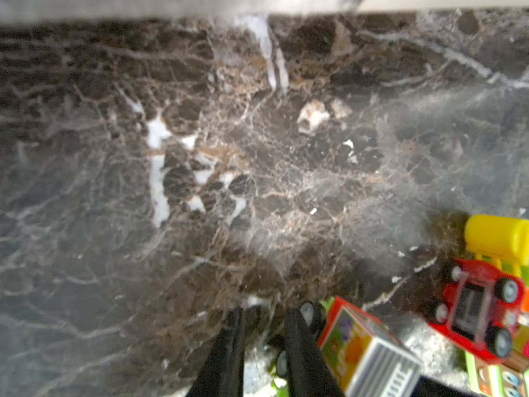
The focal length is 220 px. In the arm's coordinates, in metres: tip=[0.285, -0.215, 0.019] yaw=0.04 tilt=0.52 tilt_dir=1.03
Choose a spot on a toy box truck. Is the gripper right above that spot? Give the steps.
Toy box truck: pixel (365, 354)
Going straight down, the gripper lands at: (261, 311)
Gap right in the picture: about 0.024 m
Gap up in the picture: about 0.002 m
Picture right, in the arm's axes = (cos(yaw), sin(yaw)) = (cos(0.04), sin(0.04)) = (0.999, 0.040)
Picture up, in the arm's axes = (-sin(yaw), cos(yaw)) = (-0.040, 0.999)
Move = gap right * picture right + gap up * picture up = 0.024 * (0.999, 0.040) + 0.002 * (-0.040, 0.999) = (0.024, 0.003) m
Goal = tip + move = (0.285, -0.215) + (0.024, 0.003) = (0.309, -0.212) m
Distance to move = sqrt(0.024^2 + 0.003^2) = 0.024 m
Lined up (within 0.02 m)? 0.024 >= 0.02, so no
